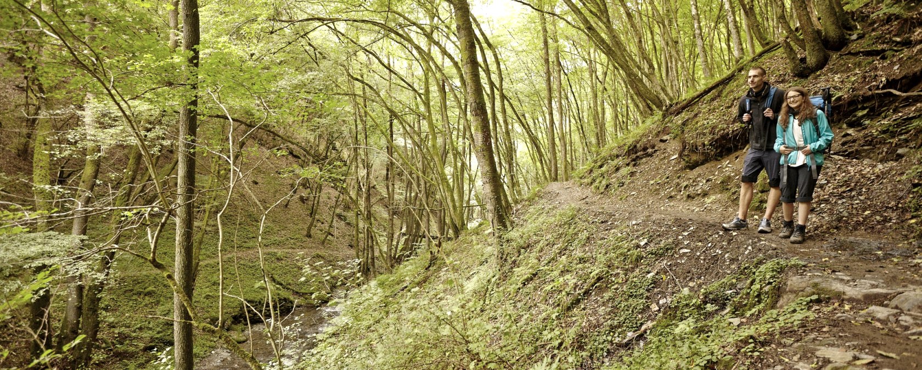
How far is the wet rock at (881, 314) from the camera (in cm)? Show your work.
Endpoints: (862, 312), (895, 317)
True span: about 19.1 cm
Span in pixels = sqrt((895 - 862)^2 + (317 - 312)^2) = 33 px
Focal length: about 400 px
Depth = focal length * true span / span in pixels = 400 * 19.1 / 33 = 231.5 cm
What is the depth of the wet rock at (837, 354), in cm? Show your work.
Endpoints: (815, 353), (854, 357)
True span: about 20.6 cm
Span in pixels = sqrt((854 - 815)^2 + (357 - 353)^2) = 39 px
Depth = focal length * true span / span in pixels = 400 * 20.6 / 39 = 211.3 cm
